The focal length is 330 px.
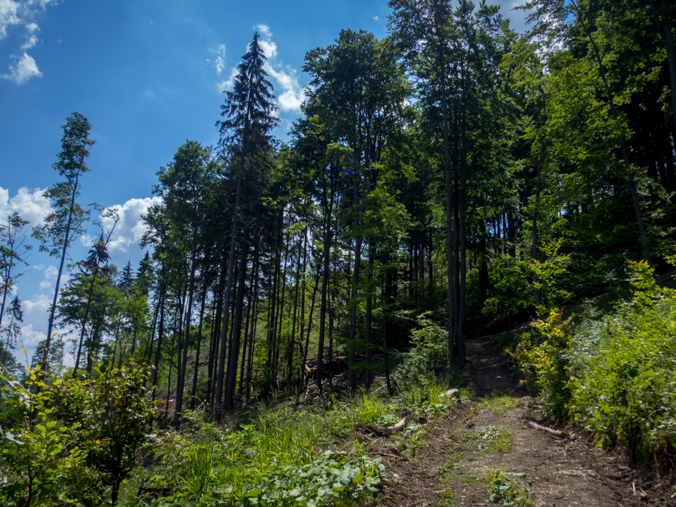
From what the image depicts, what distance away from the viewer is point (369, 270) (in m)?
11.9

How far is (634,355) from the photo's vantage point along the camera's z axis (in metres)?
4.12

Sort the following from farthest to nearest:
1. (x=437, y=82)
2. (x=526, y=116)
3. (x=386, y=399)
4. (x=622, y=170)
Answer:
1. (x=526, y=116)
2. (x=437, y=82)
3. (x=622, y=170)
4. (x=386, y=399)

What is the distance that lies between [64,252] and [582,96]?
2458cm

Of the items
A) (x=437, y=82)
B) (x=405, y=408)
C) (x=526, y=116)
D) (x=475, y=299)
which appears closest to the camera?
(x=405, y=408)

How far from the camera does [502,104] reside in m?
15.2

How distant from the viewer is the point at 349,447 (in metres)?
4.51

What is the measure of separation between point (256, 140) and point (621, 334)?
51.5 ft

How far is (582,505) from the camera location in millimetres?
3031

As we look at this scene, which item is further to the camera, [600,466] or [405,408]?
[405,408]

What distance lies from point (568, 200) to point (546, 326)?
9.16 meters

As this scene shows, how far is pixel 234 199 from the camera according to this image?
56.7 feet

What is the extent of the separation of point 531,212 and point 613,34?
753cm

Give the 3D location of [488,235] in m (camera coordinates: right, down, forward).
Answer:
(8.49, -1.04, 19.33)

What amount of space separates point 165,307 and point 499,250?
80.7ft

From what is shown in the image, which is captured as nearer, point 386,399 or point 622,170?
point 386,399

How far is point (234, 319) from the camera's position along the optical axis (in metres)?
17.6

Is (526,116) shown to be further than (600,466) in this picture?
Yes

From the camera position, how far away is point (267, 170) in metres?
17.2

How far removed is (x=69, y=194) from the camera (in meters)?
16.6

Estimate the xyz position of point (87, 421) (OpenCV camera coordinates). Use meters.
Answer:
(-2.83, 1.90, 3.62)

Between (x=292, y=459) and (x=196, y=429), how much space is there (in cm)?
323

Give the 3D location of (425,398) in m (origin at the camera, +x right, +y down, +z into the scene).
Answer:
(2.02, 3.37, 7.83)
